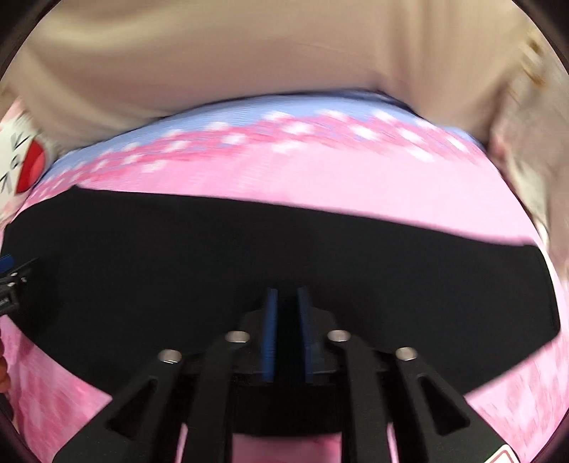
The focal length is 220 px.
What's the camera's distance to the point at (334, 370)? Roughly is fine.
Approximately 0.06 m

Need the farther of the point at (424, 85) and the point at (313, 367) from the camera.
The point at (424, 85)

Camera-to-point at (364, 144) range? Roughly is fine.
Approximately 0.26 m

